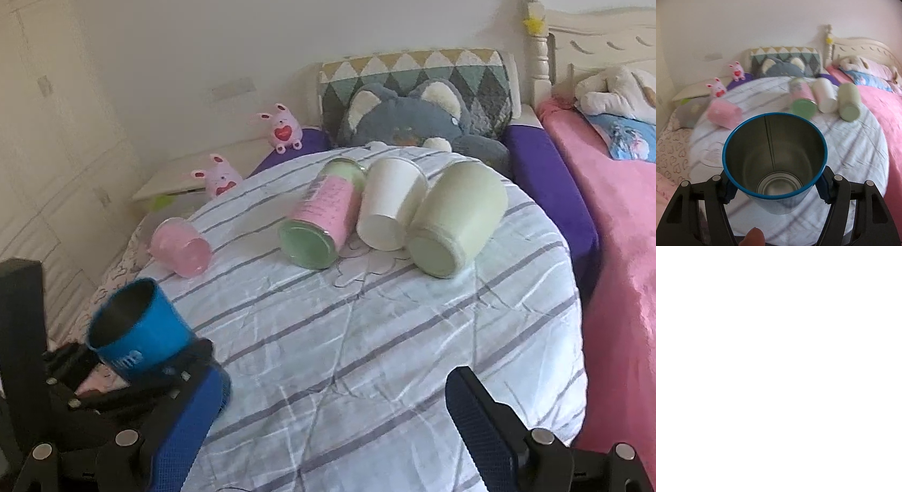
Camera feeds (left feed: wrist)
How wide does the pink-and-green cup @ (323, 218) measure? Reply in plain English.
2.3 inches or so.
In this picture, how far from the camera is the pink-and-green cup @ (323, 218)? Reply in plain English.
The depth is 12.3 inches.
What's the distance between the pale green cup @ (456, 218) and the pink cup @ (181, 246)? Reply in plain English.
11.9 inches or so.
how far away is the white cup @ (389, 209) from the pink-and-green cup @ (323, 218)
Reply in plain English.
That's roughly 2.5 inches.
